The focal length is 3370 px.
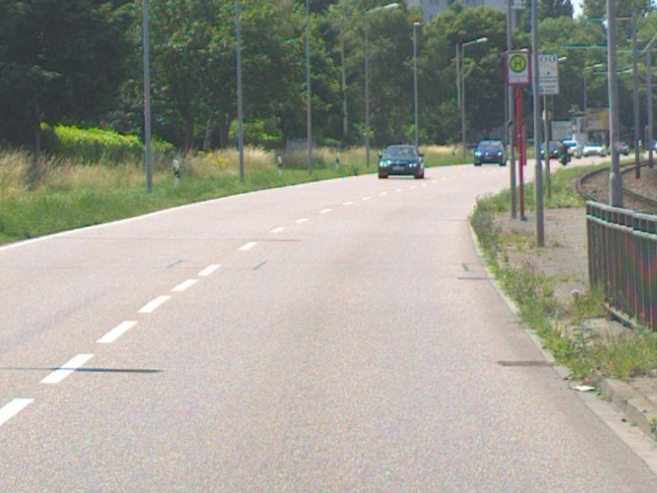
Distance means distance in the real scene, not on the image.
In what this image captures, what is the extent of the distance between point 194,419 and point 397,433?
4.12 ft

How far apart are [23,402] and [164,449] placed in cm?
261

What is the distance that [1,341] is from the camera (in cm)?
2440

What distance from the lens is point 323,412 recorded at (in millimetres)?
18186

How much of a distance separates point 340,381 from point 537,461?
4943 millimetres

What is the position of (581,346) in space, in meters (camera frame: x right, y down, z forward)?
(1.83, 0.72, 24.41)

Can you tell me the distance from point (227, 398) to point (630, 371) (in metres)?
3.16

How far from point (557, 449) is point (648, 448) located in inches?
18.2

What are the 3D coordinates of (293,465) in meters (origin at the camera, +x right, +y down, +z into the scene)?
(-0.16, 1.00, 15.46)

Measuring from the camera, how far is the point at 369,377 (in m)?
21.2

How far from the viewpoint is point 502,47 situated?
74.1m

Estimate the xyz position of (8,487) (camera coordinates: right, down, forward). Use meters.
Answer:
(-1.37, 1.03, 14.46)

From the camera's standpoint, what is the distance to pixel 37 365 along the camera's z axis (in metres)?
22.0

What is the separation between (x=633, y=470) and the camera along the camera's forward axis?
1526 centimetres

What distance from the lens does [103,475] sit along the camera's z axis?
1490cm

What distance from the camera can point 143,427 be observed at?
1732 centimetres

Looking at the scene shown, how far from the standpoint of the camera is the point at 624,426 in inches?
691
